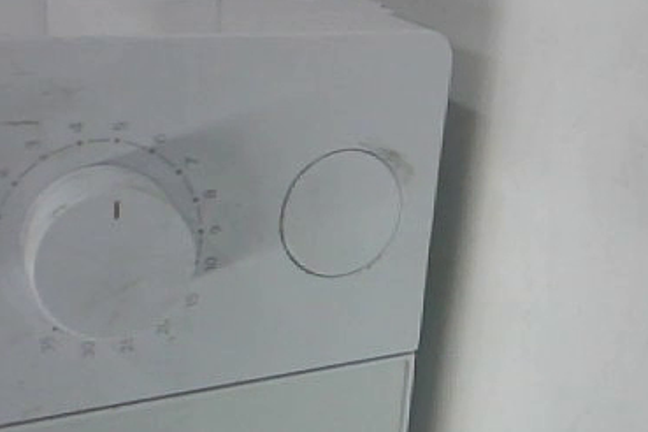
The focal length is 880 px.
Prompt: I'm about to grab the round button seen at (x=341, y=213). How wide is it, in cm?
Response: About 3.4 cm

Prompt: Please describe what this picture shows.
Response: It shows the upper right corner of a white appliance, probably a microwave, with a numbered timer dial and a flat round button next to a pale wall.

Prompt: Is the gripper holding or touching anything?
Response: No gripper is visible in the photo, and nothing is seen being held or touched.

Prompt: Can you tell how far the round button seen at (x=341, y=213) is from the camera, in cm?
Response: About 22.8 cm

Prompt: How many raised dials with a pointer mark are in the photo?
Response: Just one.

